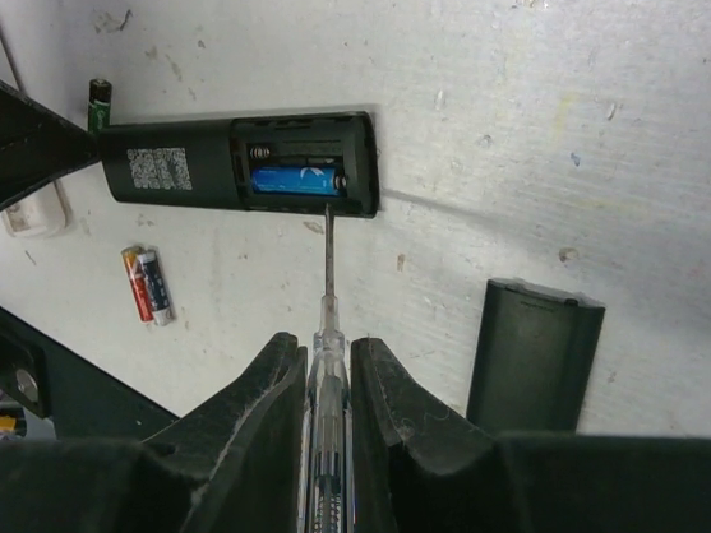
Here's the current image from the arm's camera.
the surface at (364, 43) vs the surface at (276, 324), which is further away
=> the surface at (276, 324)
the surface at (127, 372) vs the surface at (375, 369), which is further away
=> the surface at (127, 372)
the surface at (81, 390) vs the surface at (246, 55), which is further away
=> the surface at (81, 390)
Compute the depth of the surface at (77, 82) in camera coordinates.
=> 0.291 m
